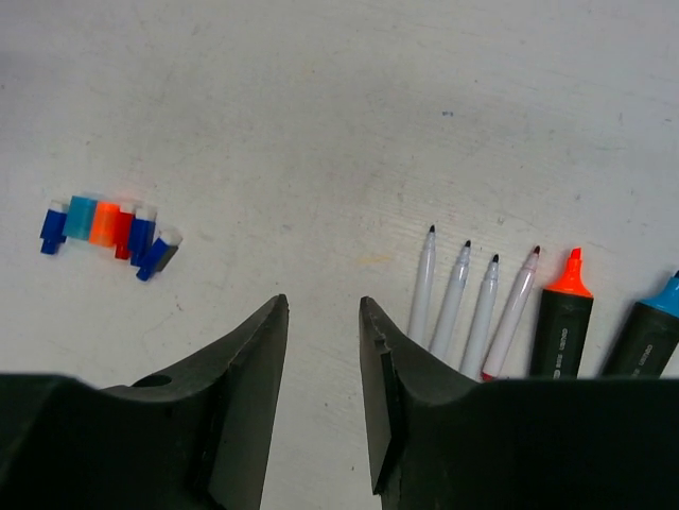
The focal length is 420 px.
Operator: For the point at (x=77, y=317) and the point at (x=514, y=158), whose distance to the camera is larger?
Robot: point at (x=77, y=317)
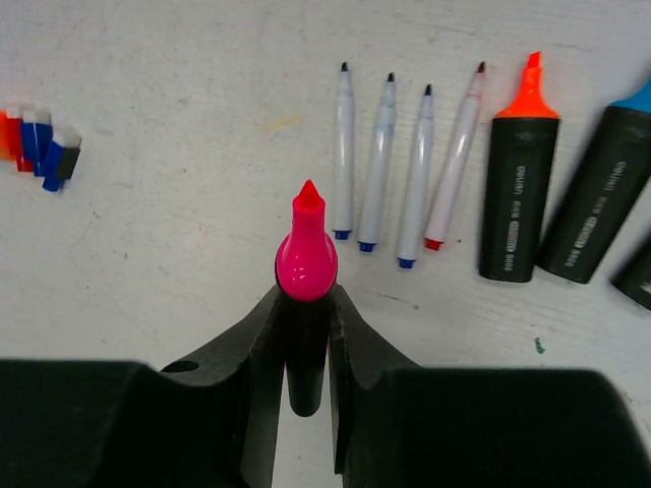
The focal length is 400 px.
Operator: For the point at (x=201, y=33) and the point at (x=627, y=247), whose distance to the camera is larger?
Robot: point at (x=201, y=33)
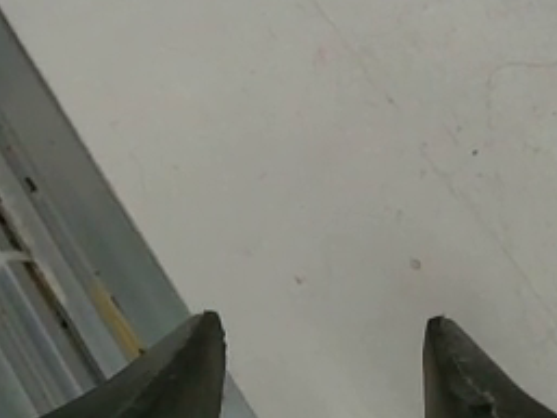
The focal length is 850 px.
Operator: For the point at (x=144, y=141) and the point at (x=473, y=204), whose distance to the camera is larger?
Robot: point at (x=144, y=141)
